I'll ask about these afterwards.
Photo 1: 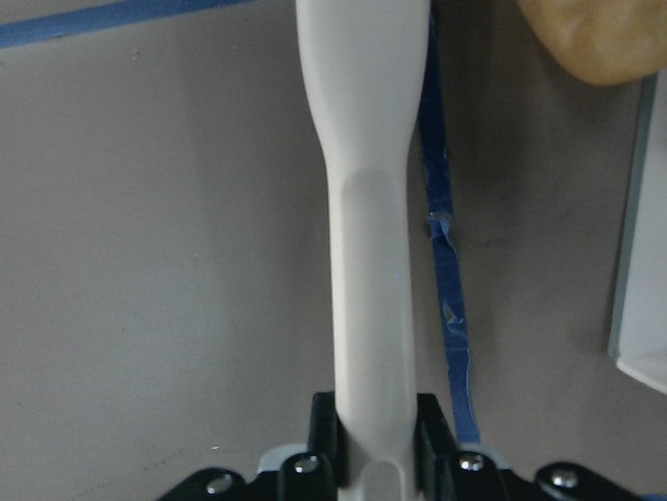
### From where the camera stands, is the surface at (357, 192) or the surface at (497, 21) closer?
Going with the surface at (357, 192).

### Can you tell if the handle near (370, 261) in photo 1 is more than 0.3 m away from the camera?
No

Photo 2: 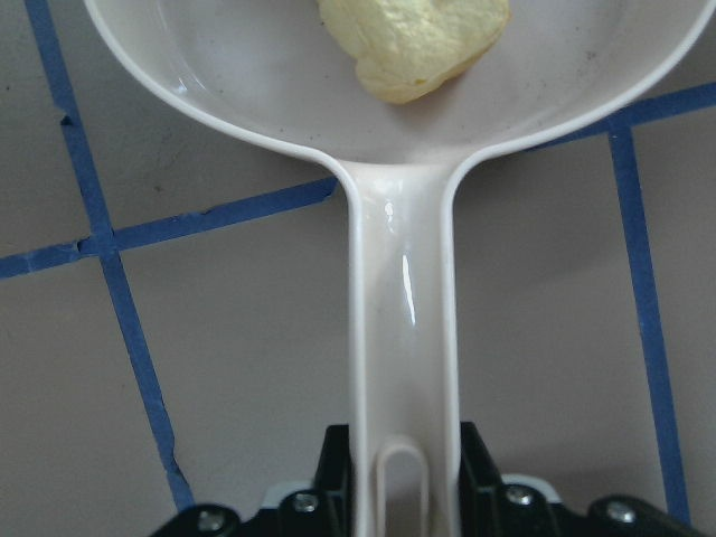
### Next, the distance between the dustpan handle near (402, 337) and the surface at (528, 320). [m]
About 0.121 m apart.

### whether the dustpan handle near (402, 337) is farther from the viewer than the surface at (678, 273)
No

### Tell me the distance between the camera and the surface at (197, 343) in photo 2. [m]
The camera is 0.249 m from the surface at (197, 343) in photo 2.

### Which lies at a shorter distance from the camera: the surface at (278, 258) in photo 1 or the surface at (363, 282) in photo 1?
That's the surface at (363, 282) in photo 1.

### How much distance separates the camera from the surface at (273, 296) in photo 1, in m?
Approximately 0.213 m.

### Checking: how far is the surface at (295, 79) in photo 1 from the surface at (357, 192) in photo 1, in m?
They're about 0.087 m apart.

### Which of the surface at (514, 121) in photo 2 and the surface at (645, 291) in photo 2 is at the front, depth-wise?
Pretty sure it's the surface at (514, 121) in photo 2.

